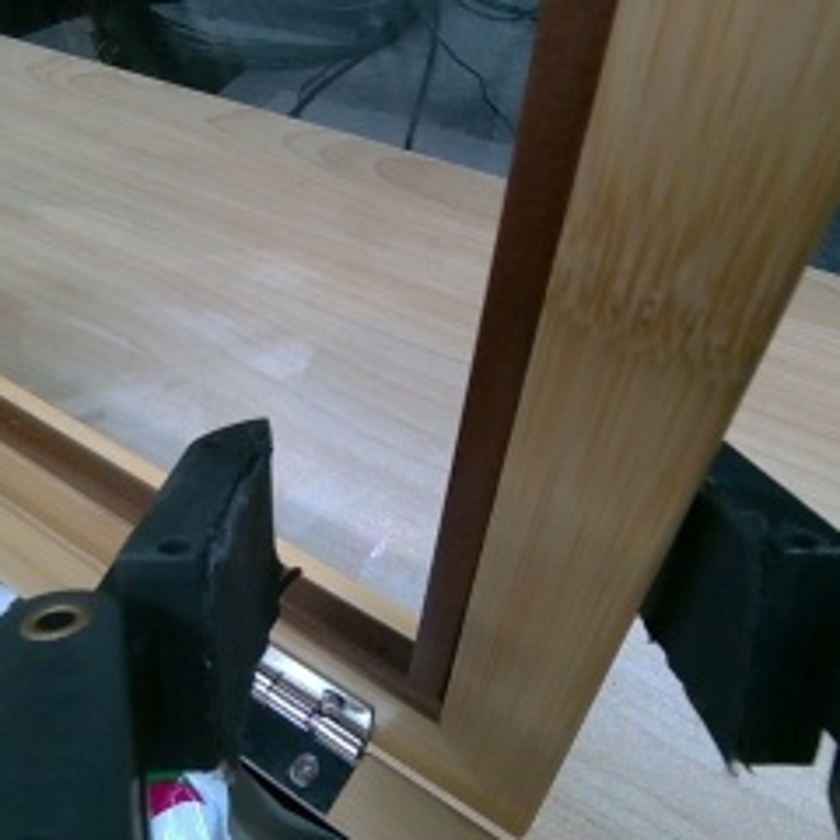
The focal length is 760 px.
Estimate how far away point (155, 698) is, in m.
0.071
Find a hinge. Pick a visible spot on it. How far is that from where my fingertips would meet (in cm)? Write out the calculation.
Where the fingertips would meet: at (443, 464), depth ~ 11.2 cm
Hinge: at (309, 726), depth ~ 12.7 cm
Ahead = object depth - fingertip depth = 12.7 - 11.2 = 1.5 cm
Right of the fingertips ~ -2.1 cm
Down from the fingertips ~ 4.5 cm
Total distance = sqrt(ahead**2 + right**2 + down**2) = sqrt(1.5**2 + (-2.1)**2 + 4.5**2) = 5.2 cm
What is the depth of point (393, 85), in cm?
150.7
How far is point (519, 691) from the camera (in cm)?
9.6
